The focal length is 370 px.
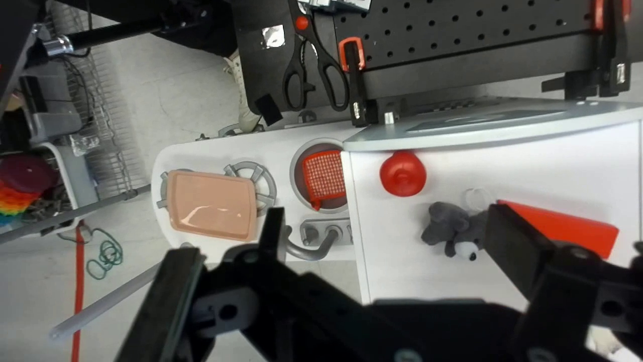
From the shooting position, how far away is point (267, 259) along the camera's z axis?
11.4 centimetres

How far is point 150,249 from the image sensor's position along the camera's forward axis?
1.506m

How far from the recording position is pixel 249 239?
82.8cm

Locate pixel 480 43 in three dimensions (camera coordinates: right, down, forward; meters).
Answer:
(0.184, -0.157, 0.423)

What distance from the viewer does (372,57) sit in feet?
1.492

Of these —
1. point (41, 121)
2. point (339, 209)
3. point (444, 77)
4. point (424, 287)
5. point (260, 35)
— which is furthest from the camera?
point (41, 121)

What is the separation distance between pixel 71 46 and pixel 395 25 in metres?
0.360

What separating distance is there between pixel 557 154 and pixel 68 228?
5.341 ft

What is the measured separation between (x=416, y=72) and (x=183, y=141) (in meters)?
1.073

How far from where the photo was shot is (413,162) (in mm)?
313

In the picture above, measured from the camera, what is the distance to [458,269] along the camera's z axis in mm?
363

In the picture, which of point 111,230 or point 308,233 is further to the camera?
point 111,230

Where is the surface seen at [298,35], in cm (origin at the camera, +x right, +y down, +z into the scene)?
(-2.8, -18.8, 47.7)

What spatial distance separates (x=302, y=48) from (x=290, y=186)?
372 millimetres

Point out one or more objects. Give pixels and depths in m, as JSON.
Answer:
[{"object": "grey plush toy", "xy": [449, 226], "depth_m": 0.329}, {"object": "pink tray", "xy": [211, 205], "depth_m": 0.834}, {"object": "red pepper", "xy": [402, 173], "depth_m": 0.314}, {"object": "checked cloth", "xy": [324, 173], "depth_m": 0.805}, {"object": "faucet", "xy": [322, 246], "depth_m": 0.697}, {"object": "red block", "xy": [567, 226], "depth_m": 0.316}]

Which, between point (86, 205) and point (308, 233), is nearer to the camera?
point (308, 233)

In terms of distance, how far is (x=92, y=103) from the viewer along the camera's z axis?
4.602ft

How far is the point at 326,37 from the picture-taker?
18.47 inches
